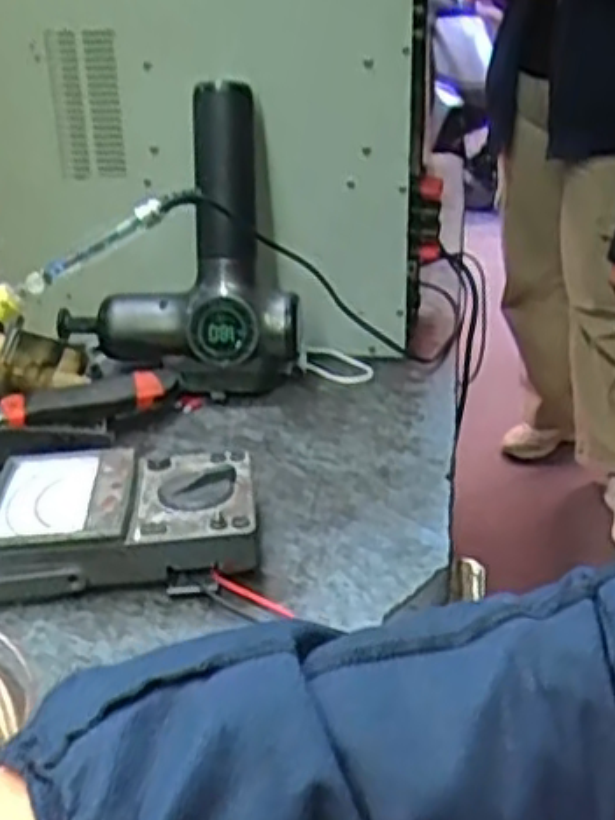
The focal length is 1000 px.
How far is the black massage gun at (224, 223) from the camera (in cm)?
83.4
